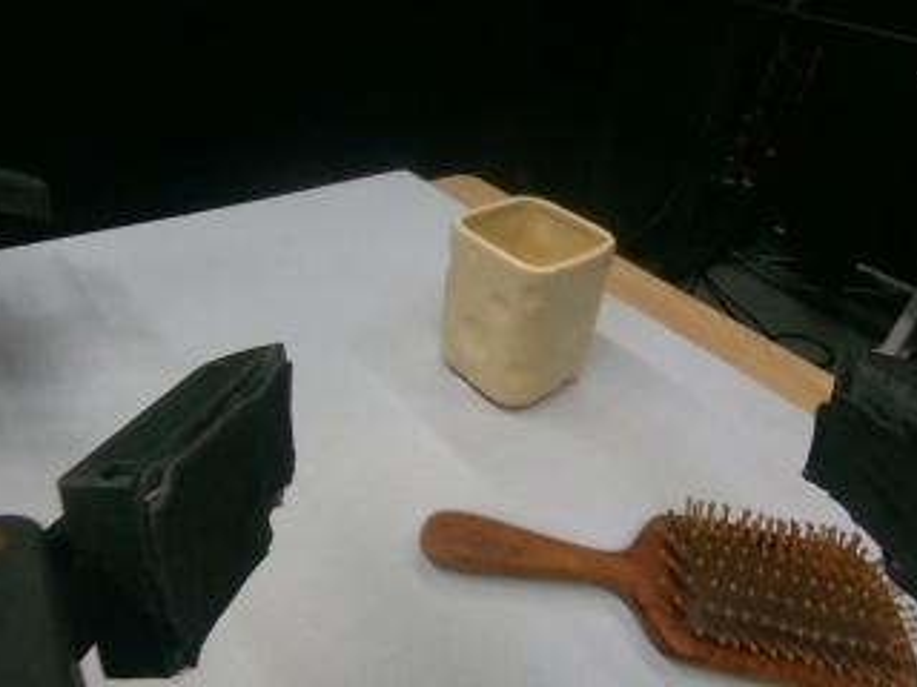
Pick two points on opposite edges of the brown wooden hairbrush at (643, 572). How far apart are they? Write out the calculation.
Actual size ≈ 24.1 cm
Edges: (425, 526), (913, 629)
Size in the image = √((913 - 425)² + (629 - 526)²) = 499 px
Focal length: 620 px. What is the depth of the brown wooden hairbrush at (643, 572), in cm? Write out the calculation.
Distance from the camera = focal length · actual size / size in the image = 620 · 24.1 / 499 = 29.9 cm
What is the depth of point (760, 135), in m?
1.843
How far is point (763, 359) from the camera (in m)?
0.520
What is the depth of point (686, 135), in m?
1.508
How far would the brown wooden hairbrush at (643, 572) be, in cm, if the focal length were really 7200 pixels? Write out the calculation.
Distance from the camera = focal length · actual size / size in the image = 7200 · 24.1 / 499 = 347.7 cm
